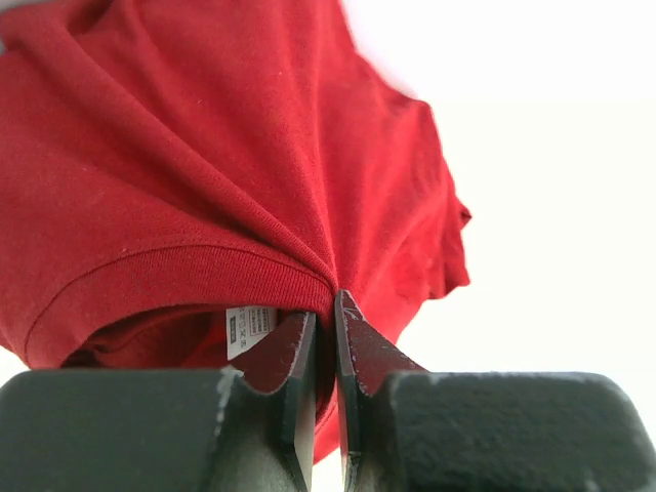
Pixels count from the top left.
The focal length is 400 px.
Which of pixel (262, 77) and pixel (131, 244) is the camera farther from? Answer: That would be pixel (262, 77).
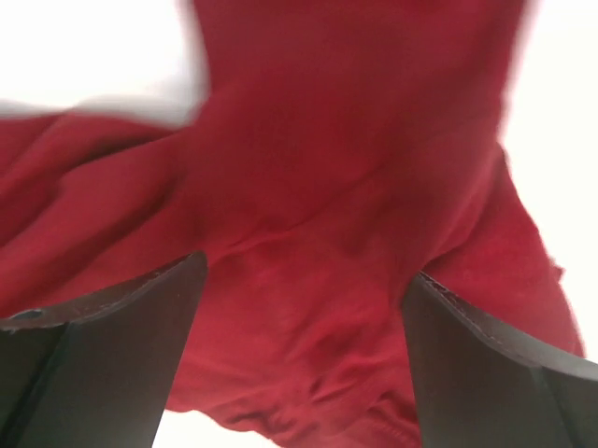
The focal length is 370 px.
Which of pixel (442, 333) and pixel (107, 251) is the camera farther from? Answer: That would be pixel (107, 251).
